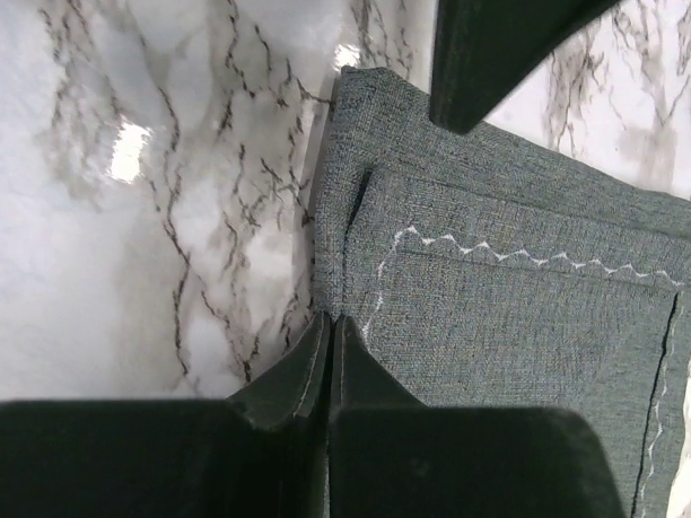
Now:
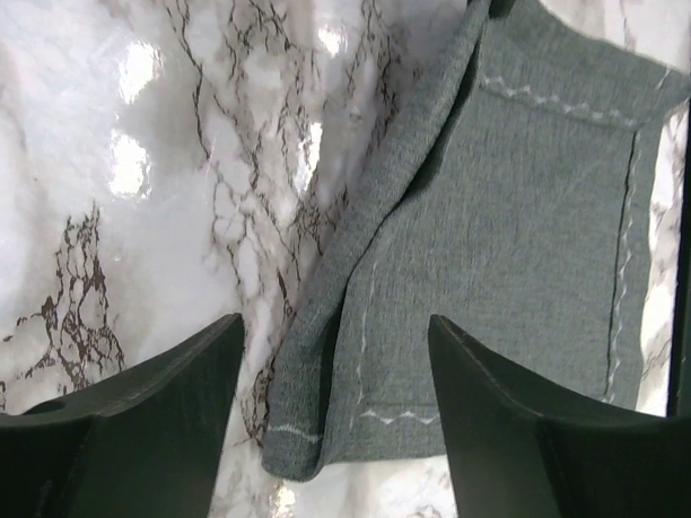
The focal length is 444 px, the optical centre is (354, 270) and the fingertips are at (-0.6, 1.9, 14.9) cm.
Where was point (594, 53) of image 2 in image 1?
[648, 210]
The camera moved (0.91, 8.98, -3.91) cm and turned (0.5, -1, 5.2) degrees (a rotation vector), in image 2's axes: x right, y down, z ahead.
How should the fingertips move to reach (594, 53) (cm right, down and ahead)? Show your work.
Match in image 1: (648, 210)
Lens distortion: small
Corrected for the turn = (648, 210) rotated by (-0.5, 1, -5.2) degrees = (652, 186)
Parallax in y = 186 − 53 = 133 px
Pixels from centre = 186 − 270 = -84 px
Depth = (focal length × move down − pixels from centre × move ahead) / parallax = (444 × 8.98 − (-84) × (-3.91)) / 133 = (3987.12 − 328.44) / 133 = 3658.68 / 133 = 27.5 cm
Right of the camera ≈ 15.1 cm
Down from the camera ≈ -13.6 cm
Offset = (right, down, depth) − fingertips = (15.1, -13.6, 27.5) − (-0.6, 1.9, 14.9) = (15.7, -15.5, 12.6) cm
Between the fingers? no
